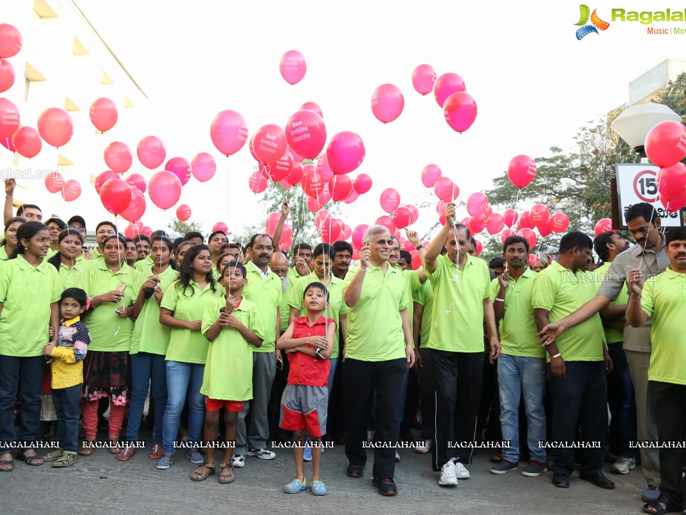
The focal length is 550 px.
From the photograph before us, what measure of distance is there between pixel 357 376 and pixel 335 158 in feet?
6.67

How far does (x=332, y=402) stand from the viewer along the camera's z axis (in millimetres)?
5637

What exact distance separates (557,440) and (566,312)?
1.05 meters

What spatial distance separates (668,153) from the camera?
4.76 m

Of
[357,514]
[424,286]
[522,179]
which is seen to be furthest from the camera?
[522,179]

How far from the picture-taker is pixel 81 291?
4784 millimetres

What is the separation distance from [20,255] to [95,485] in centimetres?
203

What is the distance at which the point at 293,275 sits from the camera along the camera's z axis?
20.8 feet

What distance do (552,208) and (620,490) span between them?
732 inches

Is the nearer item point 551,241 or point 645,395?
point 645,395

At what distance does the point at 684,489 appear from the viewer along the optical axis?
3857 mm

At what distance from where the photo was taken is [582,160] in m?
20.5

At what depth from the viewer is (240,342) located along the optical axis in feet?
14.8

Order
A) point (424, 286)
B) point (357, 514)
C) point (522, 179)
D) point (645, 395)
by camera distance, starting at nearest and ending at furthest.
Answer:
point (357, 514) < point (645, 395) < point (424, 286) < point (522, 179)

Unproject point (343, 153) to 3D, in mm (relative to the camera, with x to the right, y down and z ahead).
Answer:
(6, -966, 5113)

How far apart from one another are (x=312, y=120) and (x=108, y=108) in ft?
11.6

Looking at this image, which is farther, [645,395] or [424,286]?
[424,286]

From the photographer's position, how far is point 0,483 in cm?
395

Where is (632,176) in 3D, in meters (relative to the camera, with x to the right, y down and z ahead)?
(3.10, -0.87, 5.88)

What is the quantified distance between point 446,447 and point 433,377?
0.57 metres

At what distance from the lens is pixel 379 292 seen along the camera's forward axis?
445 centimetres

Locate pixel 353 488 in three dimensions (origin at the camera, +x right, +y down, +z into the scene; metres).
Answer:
(0.08, 1.77, 4.22)
